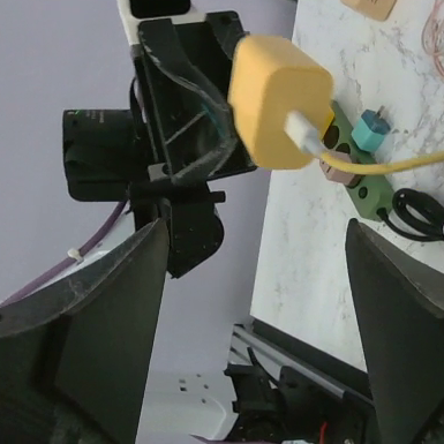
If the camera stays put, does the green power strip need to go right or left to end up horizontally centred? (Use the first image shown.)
left
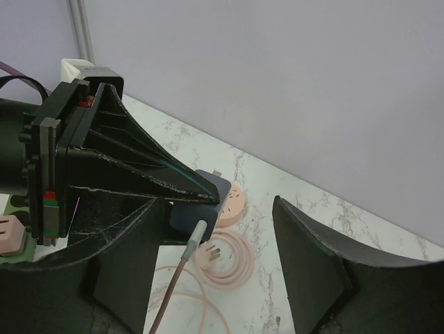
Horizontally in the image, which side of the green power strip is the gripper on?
right
